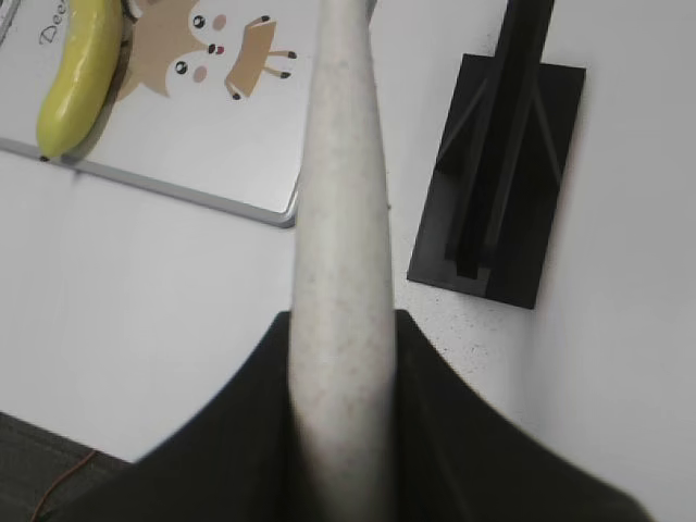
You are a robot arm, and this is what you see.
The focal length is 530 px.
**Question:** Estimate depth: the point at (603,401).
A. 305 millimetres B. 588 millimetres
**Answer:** A

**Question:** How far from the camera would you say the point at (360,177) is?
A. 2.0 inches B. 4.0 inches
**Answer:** B

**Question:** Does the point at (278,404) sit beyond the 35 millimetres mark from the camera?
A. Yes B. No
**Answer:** A

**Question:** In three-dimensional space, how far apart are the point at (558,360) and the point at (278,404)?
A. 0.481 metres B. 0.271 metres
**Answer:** B

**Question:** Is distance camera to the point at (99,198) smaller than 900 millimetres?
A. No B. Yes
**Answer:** B

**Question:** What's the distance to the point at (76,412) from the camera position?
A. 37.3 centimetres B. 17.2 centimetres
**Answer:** A

